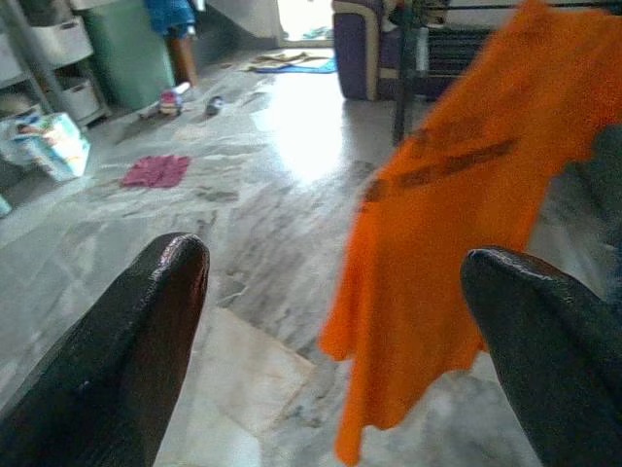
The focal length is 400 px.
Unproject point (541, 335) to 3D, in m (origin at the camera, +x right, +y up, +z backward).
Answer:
(0.041, -0.019, -0.072)

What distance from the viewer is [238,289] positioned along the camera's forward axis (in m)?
1.163

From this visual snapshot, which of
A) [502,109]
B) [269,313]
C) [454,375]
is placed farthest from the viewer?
[269,313]

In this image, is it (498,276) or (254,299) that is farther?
(254,299)

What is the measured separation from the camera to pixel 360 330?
1.347ft

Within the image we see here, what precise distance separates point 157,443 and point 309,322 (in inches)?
39.36

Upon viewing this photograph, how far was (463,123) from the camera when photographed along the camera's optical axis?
363mm

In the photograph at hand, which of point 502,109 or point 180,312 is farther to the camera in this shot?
point 502,109

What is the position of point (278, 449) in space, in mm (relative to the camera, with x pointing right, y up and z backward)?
(-79, -450, -822)

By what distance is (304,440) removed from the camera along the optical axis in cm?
83.2

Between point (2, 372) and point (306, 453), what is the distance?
801 millimetres

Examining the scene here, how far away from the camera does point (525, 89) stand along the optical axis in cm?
39.8

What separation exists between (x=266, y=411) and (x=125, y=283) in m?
0.900

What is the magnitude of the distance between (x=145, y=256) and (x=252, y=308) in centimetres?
104.8

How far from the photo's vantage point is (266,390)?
918 mm

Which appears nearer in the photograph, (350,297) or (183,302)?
(183,302)

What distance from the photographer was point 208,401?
908 mm

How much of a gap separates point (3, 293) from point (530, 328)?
60.00 inches

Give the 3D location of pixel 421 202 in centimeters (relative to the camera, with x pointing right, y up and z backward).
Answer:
(9.9, 2.8, -37.2)

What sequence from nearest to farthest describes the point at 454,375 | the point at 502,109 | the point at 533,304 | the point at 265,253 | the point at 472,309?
the point at 533,304
the point at 472,309
the point at 502,109
the point at 454,375
the point at 265,253

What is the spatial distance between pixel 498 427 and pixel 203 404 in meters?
0.645

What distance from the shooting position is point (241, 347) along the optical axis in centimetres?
101.0

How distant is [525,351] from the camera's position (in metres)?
0.077
